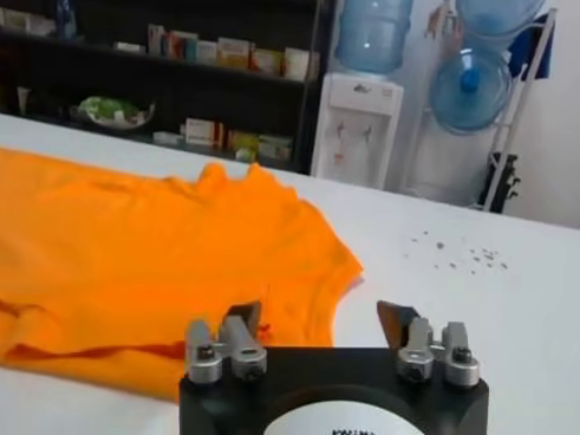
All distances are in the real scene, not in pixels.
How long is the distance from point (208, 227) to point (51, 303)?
0.166 m

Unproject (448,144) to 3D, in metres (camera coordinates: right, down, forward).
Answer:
(0.732, -0.335, 1.760)

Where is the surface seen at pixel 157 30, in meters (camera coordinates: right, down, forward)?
(-0.622, -0.881, 1.837)

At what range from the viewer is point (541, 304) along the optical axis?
35.5cm

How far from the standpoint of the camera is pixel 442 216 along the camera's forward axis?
20.70 inches

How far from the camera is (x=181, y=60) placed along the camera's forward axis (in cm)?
169.6

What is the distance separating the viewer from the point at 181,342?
26.1cm

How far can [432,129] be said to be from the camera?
5.702ft

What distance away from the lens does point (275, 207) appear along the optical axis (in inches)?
18.72

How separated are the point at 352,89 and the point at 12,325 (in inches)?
52.94

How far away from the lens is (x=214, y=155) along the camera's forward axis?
1794 millimetres

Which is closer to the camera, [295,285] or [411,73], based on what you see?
[295,285]

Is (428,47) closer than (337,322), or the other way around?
(337,322)

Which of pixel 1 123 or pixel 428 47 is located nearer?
pixel 1 123

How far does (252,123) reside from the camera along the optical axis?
1928 millimetres

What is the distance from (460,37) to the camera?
4.476 ft

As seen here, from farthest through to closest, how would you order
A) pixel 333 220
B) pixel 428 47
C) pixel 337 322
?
pixel 428 47 → pixel 333 220 → pixel 337 322

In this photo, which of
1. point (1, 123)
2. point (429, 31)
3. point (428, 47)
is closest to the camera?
point (1, 123)

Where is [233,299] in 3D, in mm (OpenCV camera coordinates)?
(-45, 66, 310)

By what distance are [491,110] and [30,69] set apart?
2263 mm

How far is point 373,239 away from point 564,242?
270mm

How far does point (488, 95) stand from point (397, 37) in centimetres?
39.9

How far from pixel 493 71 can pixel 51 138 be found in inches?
51.09
